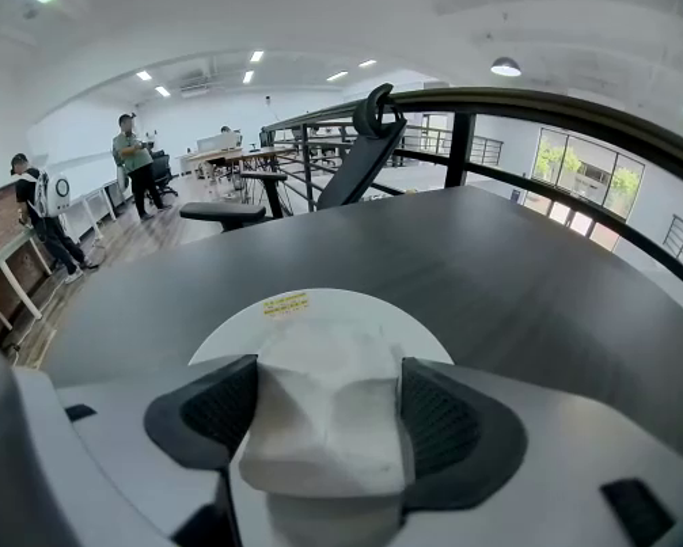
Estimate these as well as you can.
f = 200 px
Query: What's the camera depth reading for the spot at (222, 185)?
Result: 3790 mm.
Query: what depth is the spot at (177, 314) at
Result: 152 mm.
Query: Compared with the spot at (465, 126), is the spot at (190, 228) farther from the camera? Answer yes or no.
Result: Yes.
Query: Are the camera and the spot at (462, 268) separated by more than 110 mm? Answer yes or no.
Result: Yes.
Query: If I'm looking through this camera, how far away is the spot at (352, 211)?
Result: 312 mm.
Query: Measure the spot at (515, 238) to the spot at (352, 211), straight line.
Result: 256 mm.
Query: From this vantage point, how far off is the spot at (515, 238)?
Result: 257 mm.
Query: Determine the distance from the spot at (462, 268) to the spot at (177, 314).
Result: 284 mm.
